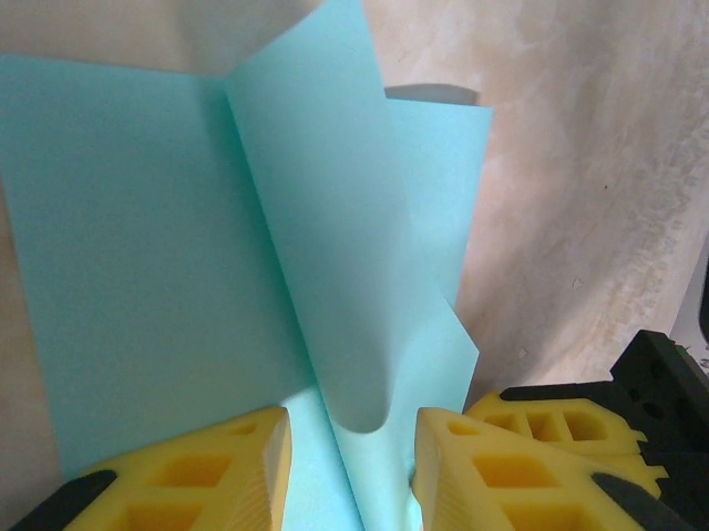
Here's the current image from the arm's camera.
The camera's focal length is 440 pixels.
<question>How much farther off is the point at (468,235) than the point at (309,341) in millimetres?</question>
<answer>37 mm</answer>
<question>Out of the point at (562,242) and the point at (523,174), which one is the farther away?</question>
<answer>The point at (562,242)</answer>
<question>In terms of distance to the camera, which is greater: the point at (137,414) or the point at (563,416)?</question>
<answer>The point at (563,416)</answer>
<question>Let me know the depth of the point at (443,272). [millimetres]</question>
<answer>119 mm</answer>
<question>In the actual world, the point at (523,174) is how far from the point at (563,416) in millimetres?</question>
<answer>77 mm</answer>
